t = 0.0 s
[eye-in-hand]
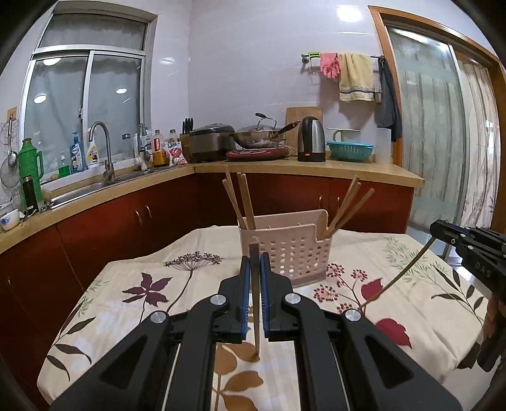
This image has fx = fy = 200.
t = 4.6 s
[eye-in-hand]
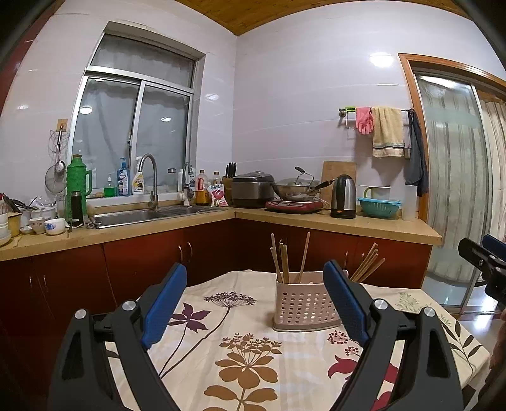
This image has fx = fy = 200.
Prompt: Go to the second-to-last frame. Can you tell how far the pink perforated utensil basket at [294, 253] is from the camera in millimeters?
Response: 361 millimetres

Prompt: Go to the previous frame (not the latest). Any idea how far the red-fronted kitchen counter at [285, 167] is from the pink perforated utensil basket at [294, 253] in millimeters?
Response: 531 millimetres

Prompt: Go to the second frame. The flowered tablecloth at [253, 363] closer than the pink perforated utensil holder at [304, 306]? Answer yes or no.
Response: Yes

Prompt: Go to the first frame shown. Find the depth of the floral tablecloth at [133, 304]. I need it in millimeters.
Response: 330 millimetres

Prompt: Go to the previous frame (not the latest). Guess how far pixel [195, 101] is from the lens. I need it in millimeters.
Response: 1544 millimetres

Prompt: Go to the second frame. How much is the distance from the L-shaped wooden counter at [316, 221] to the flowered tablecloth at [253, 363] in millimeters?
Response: 702 millimetres

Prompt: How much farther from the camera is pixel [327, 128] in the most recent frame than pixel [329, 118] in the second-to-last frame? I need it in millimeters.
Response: 191 millimetres

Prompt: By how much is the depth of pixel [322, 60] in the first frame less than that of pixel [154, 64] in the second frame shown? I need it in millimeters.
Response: 347 millimetres

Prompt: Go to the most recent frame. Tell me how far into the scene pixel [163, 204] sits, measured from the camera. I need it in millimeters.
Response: 1360 millimetres

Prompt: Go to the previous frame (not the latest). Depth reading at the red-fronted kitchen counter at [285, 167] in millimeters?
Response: 814 millimetres

